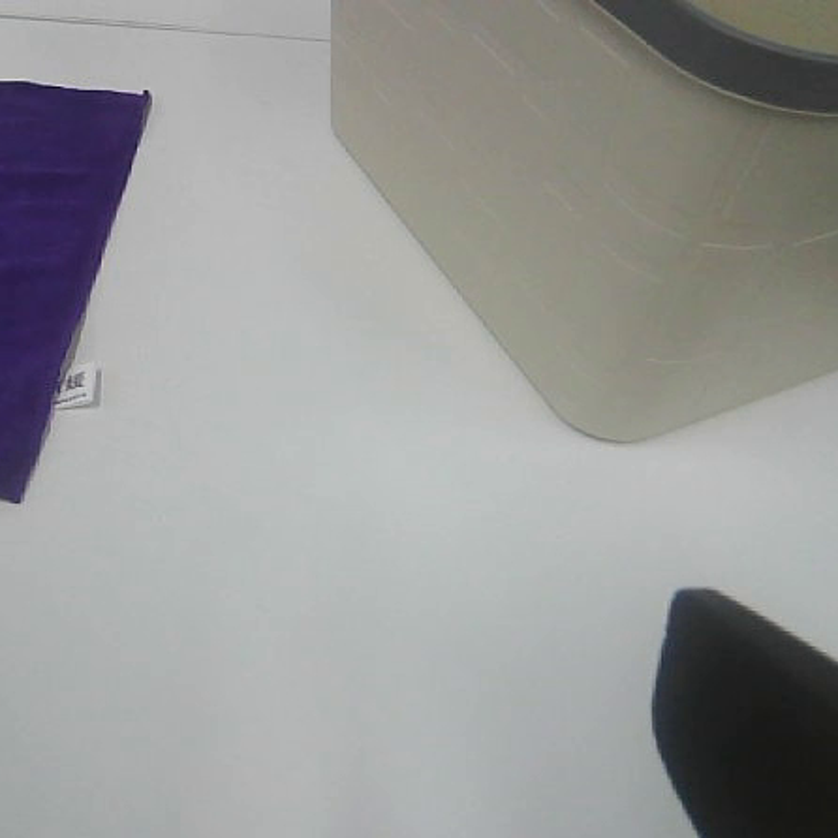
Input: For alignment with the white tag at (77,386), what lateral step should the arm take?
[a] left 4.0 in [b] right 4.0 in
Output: a
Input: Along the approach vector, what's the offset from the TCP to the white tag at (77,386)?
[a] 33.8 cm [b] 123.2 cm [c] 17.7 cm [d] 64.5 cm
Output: a
